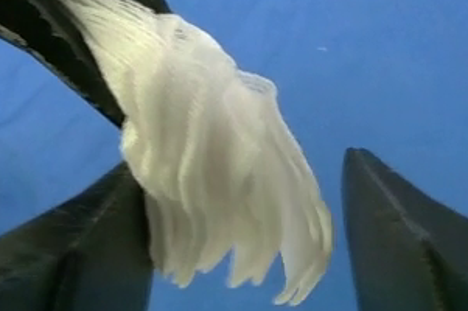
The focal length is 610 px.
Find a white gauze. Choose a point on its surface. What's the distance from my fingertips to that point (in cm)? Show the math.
Where the fingertips would meet: pixel (241, 151), depth ≈ 14.9 cm
White gauze: pixel (213, 154), depth ≈ 11.7 cm
Ahead = object depth - fingertip depth = 11.7 - 14.9 = -3.2 cm
Right of the fingertips ≈ -0.5 cm
Down from the fingertips ≈ -0.3 cm
Total distance = √(ahead² + right² + down²) = √((-3.2)² + (-0.5)² + (-0.3)²) = 3.3 cm
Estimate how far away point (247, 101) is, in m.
0.117
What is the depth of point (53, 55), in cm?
10.3
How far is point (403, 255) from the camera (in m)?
0.083
